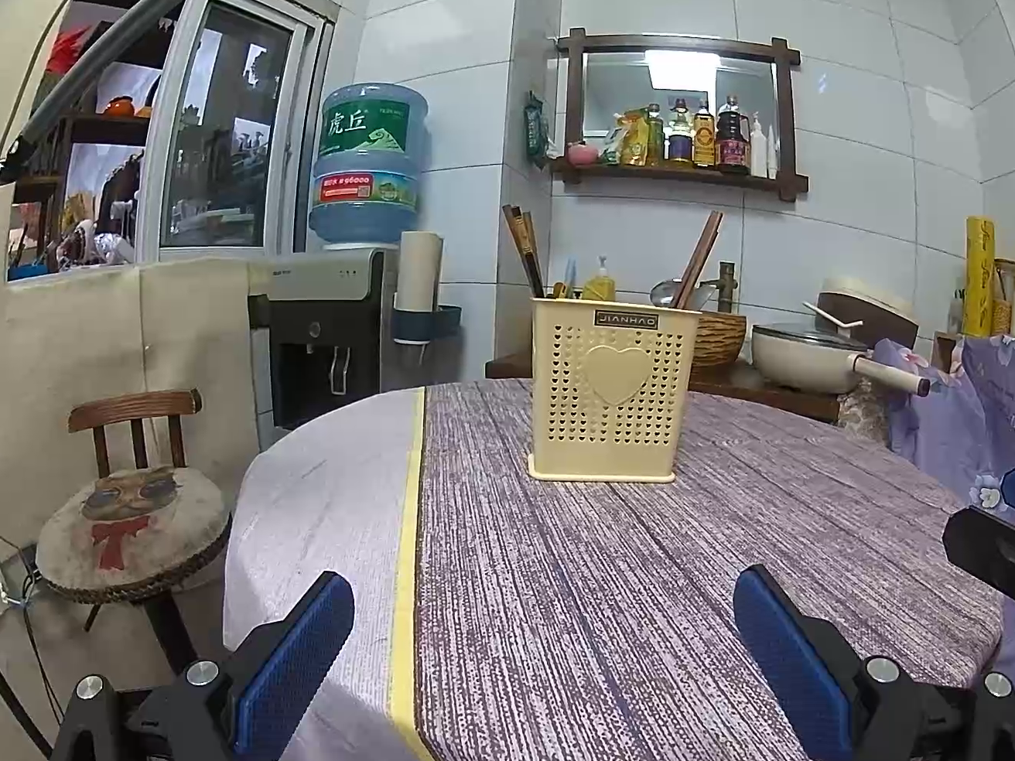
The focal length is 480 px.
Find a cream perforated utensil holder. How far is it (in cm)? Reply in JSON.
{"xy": [613, 366], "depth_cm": 38.4}
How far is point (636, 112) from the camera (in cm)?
114.0
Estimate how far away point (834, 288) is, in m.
1.033
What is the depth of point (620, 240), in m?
1.339
